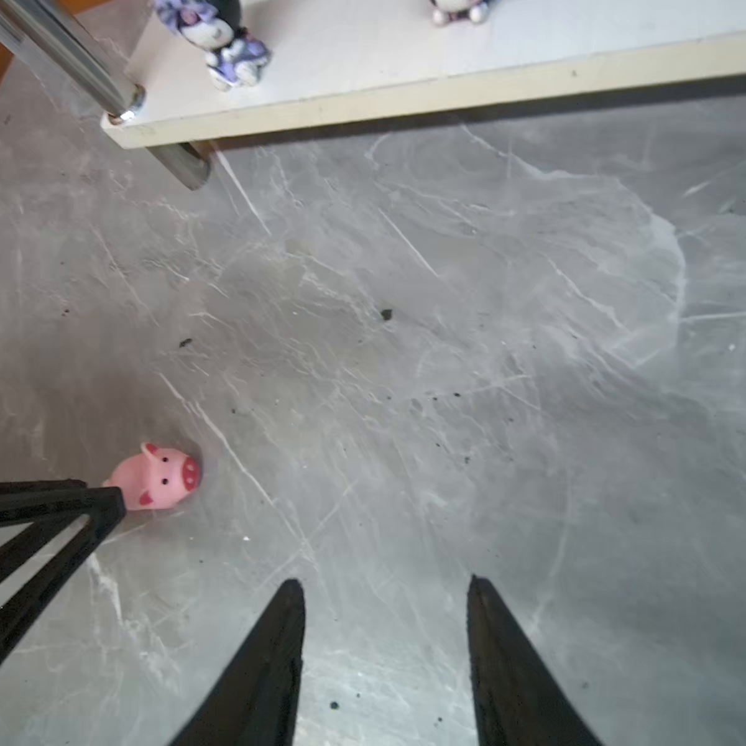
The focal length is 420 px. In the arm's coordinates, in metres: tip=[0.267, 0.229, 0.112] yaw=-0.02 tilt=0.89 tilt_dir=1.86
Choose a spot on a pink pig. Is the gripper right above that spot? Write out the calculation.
Pink pig: pixel (155, 477)
Going straight down, the gripper lands at: (461, 567)
Offset right in the picture ≈ -0.157 m
Offset up in the picture ≈ 0.042 m
Picture right, in the arm's axes = (cos(yaw), sin(yaw)) = (cos(-0.02), sin(-0.02)) = (1.000, -0.020)
Picture up, in the arm's axes = (-sin(yaw), cos(yaw)) = (0.020, 1.000)
Move = offset right · picture right + offset up · picture up = -0.157 · (1.000, -0.020) + 0.042 · (0.020, 1.000) = (-0.156, 0.045) m
Goal = tip + move = (0.267, 0.229) + (-0.156, 0.045) = (0.111, 0.274) m
Distance to move = √((-0.156)² + 0.045²) = 0.162 m
Lined up (within 0.02 m)? 0.162 ≥ 0.02, so no
